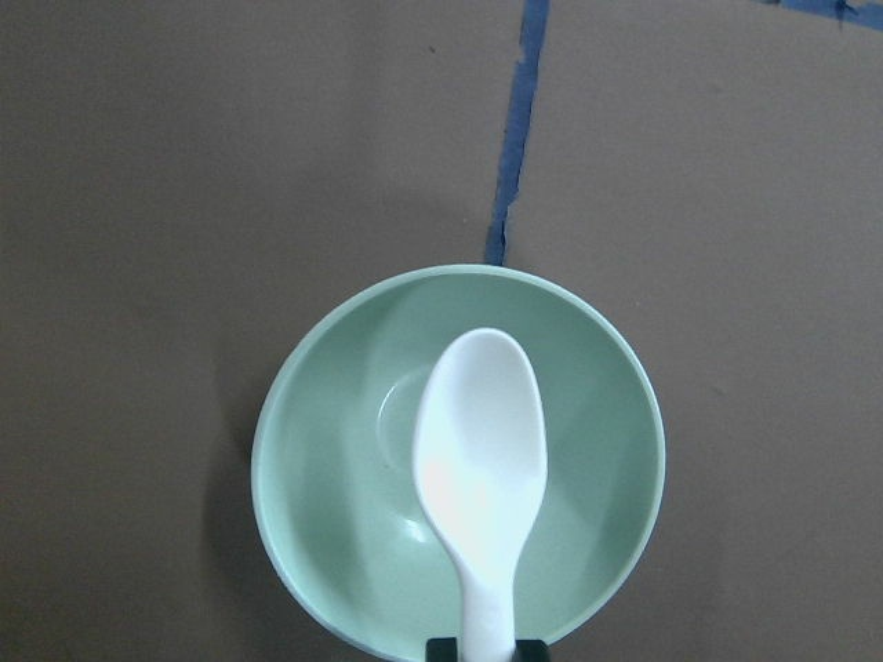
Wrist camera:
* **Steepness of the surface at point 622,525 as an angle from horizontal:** 64 deg
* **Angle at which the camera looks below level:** 80 deg
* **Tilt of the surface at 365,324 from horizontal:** 62 deg
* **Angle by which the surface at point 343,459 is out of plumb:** 51 deg
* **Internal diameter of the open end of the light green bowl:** 5.1 in
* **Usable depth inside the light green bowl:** 1.8 in
